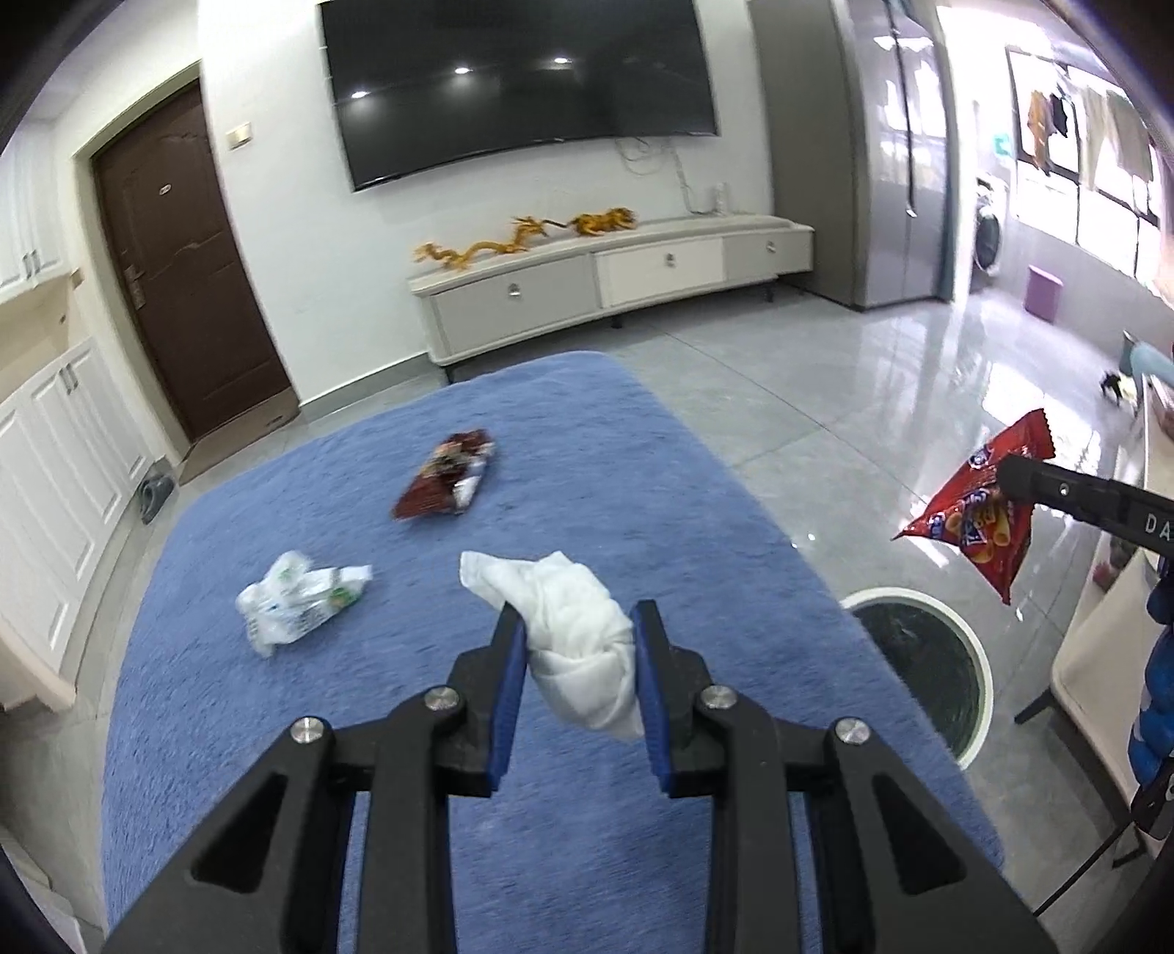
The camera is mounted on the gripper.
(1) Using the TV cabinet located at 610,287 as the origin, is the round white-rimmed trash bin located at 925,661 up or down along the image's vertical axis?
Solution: Down.
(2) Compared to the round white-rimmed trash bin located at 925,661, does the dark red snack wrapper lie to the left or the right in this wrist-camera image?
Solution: Left.
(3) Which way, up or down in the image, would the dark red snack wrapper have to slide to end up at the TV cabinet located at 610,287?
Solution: Up.
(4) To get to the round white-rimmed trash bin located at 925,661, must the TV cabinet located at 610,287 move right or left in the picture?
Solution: Right.
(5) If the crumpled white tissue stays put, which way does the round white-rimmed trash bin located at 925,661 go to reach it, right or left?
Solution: Left.
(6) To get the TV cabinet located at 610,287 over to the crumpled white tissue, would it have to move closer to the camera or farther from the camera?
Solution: Closer.
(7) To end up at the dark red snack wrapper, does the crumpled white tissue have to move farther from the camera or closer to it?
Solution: Farther.
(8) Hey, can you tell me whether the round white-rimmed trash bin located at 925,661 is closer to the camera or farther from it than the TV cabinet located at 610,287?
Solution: Closer.
